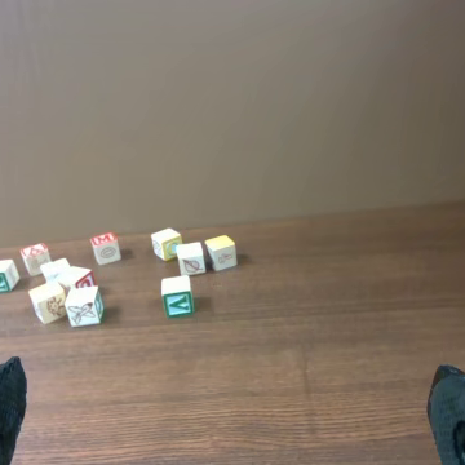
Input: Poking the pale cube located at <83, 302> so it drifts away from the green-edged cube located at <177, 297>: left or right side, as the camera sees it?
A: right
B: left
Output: A
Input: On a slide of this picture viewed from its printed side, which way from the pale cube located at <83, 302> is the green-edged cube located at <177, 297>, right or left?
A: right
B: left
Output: A
